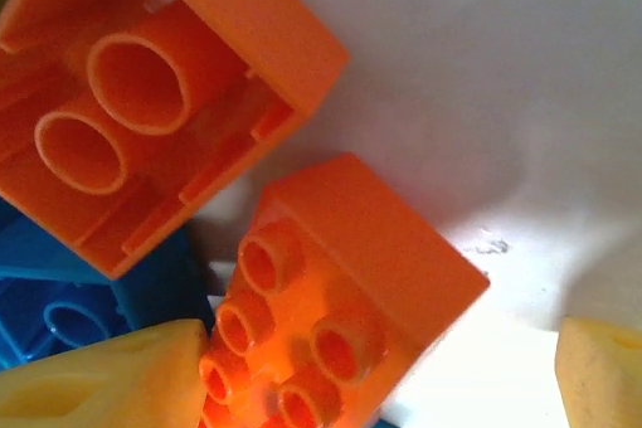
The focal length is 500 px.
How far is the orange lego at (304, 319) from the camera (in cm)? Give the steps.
True size ≈ 2.9 cm
Edge pixels: (237, 263), (389, 392)
Size in the image = √((389 - 237)² + (392 - 263)²) = 199 px
Distance from the camera = focal length × true size / size in the image = 500 × 2.9 / 199 = 7.3 cm
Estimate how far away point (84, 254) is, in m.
0.075
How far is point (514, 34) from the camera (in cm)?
6.9
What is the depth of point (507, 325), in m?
0.099
